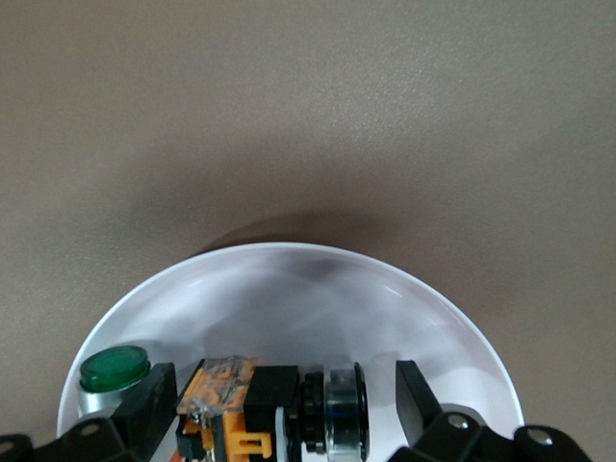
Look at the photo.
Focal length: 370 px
the green button at pixel (116,368) side-to-side offset	61 millimeters to the left.
